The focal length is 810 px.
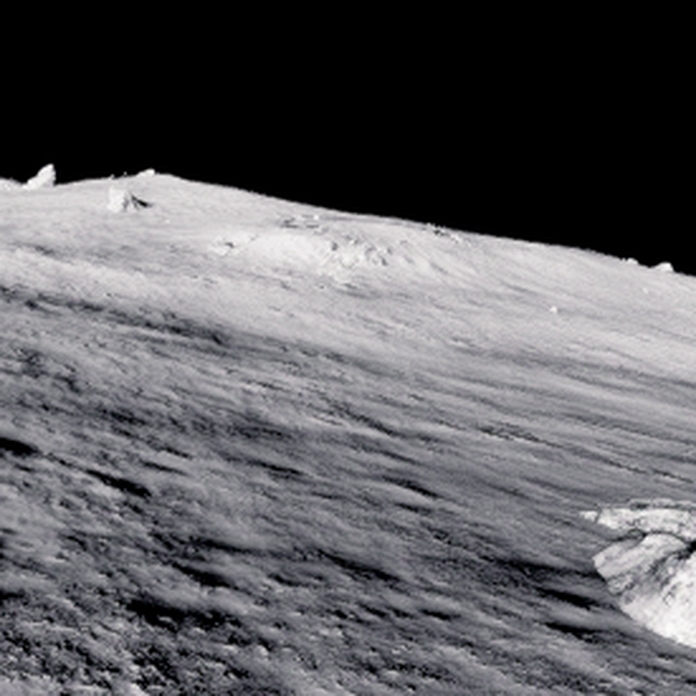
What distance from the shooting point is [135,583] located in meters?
7.25

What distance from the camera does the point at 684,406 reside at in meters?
34.1

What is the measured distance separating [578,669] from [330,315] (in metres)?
36.6

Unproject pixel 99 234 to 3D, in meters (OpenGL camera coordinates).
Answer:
(-19.07, 8.47, -61.69)

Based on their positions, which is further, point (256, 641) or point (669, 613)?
point (669, 613)

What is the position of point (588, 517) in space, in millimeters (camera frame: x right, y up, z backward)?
(3822, -2779, -13149)

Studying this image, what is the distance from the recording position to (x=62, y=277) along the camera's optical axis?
1638 inches

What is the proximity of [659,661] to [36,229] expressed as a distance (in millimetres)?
62400

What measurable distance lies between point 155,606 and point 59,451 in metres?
5.41

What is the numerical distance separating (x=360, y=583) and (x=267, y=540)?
146cm

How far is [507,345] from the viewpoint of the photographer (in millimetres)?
42703

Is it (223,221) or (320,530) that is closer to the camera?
(320,530)

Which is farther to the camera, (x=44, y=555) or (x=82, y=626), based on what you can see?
(x=44, y=555)

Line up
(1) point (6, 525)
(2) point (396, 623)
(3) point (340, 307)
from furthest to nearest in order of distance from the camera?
(3) point (340, 307) > (1) point (6, 525) > (2) point (396, 623)

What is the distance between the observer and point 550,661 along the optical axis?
278 inches

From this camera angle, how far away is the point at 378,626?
7209mm

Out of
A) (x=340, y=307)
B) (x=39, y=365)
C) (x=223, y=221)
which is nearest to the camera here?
(x=39, y=365)

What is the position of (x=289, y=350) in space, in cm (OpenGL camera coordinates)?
(-224, -21, -3015)

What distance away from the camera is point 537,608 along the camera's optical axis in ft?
27.8

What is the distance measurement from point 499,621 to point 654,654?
1430mm

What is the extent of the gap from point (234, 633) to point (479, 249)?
63.7 meters

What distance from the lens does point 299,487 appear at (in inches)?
470

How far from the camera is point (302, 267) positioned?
5474 centimetres
